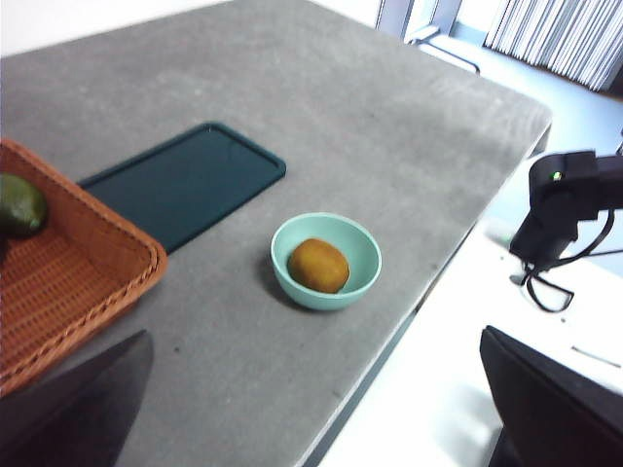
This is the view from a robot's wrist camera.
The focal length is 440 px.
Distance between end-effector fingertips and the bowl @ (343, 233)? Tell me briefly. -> 395 mm, roughly.
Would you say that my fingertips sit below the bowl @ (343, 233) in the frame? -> Yes.
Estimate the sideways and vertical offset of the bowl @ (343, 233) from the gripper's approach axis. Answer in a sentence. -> You'd move 27 mm right and 108 mm down.
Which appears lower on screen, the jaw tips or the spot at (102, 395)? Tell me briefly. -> In the shot, the spot at (102, 395) appears lower than the jaw tips.
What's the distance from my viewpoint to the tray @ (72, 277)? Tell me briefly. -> Estimated at 453 mm.
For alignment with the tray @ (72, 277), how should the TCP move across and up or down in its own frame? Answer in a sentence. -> It's 252 mm left and 129 mm down in the gripper's frame.
